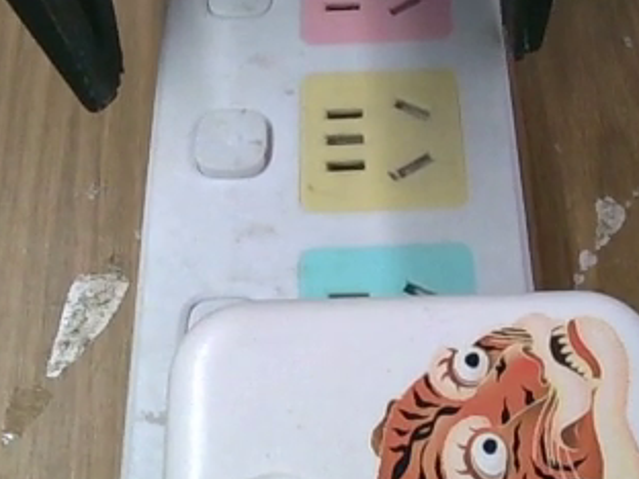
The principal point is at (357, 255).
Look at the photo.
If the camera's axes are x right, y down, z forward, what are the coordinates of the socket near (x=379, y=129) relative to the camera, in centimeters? (0.5, -2.6, 16.9)
